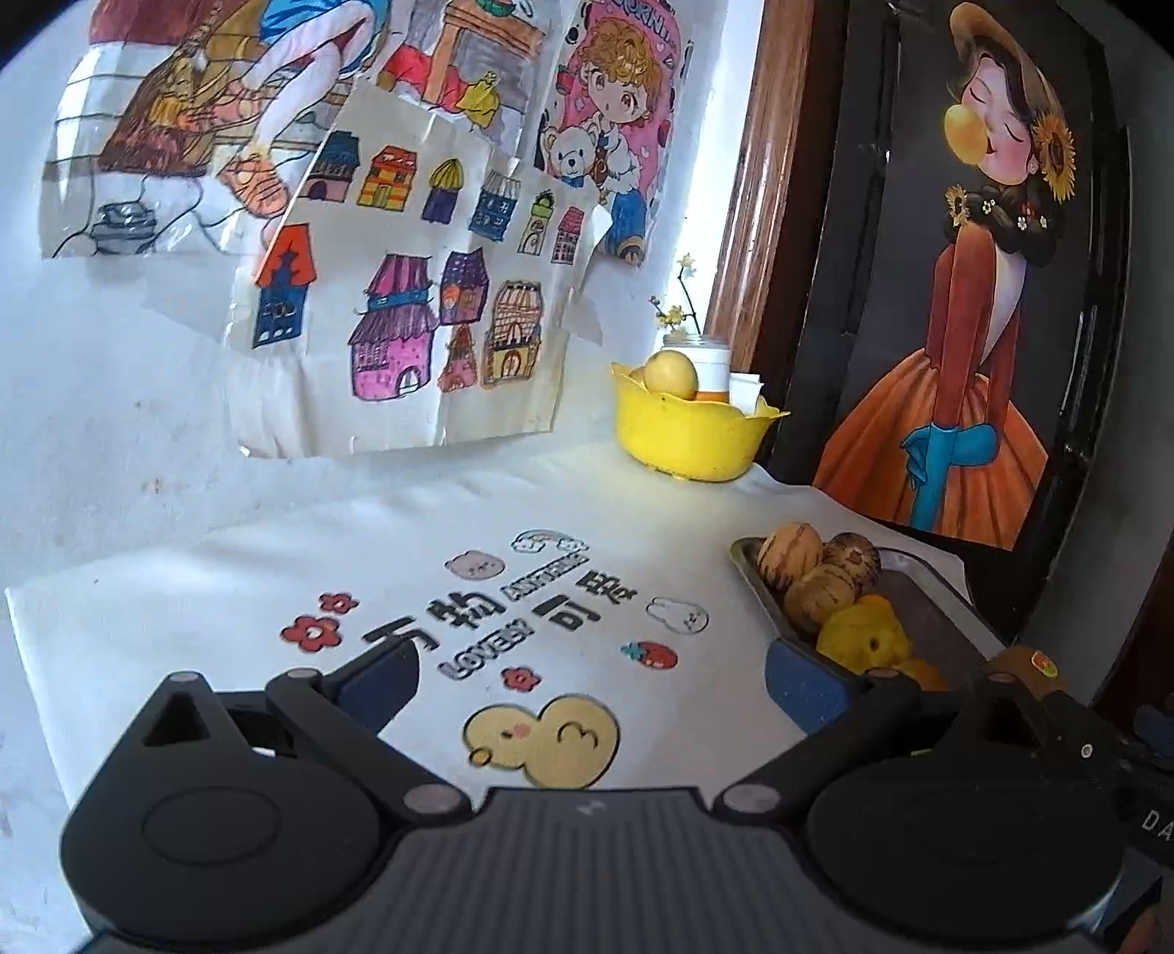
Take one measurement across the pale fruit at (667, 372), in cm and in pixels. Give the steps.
True size ≈ 5.7 cm
Opposite edges: (644, 367), (698, 379)
Size in pixels = √((698 - 644)² + (379 - 367)²) = 55 px
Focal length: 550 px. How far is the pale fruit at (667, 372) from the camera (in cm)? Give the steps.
Distance from the camera = focal length · true size / size in pixels = 550 · 5.7 / 55 = 57.0 cm
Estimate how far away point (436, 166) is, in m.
0.328
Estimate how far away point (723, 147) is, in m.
0.619
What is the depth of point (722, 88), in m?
0.586
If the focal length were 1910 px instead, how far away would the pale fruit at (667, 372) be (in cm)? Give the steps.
Distance from the camera = focal length · true size / size in pixels = 1910 · 5.7 / 55 = 197.9 cm
